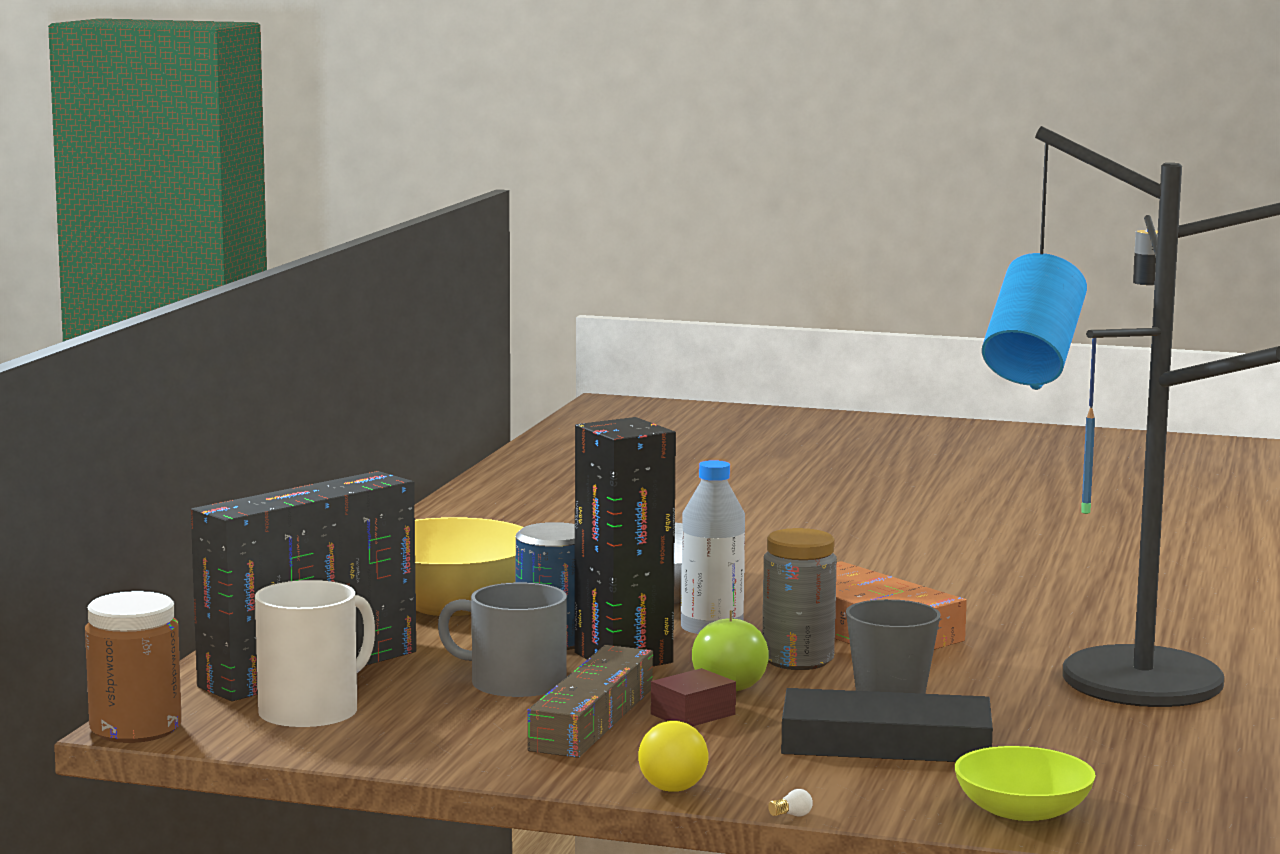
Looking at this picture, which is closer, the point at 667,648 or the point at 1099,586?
the point at 667,648

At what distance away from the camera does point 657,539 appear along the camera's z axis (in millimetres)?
2221

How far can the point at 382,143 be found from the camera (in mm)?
4807

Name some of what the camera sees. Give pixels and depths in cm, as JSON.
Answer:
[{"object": "mug", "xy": [513, 638], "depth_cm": 214.9}, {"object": "ball", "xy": [673, 756], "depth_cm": 190.7}]

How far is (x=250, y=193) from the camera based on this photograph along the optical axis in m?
3.866

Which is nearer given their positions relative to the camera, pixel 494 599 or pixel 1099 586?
pixel 494 599

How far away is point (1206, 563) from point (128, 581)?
1.152m

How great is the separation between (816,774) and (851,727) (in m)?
0.058

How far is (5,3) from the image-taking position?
4468 millimetres

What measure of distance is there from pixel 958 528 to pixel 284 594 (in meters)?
0.918

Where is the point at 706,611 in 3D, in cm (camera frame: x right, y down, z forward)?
(6.5, 18.1, 233.9)

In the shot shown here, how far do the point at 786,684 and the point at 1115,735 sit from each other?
307 mm

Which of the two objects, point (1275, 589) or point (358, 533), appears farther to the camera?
point (1275, 589)

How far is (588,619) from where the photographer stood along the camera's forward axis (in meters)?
2.253

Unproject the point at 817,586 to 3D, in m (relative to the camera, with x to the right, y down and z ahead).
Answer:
(0.165, 0.148, 2.220)

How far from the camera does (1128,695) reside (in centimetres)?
214.7

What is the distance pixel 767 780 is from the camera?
1.963 m

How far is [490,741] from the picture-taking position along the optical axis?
6.717 feet
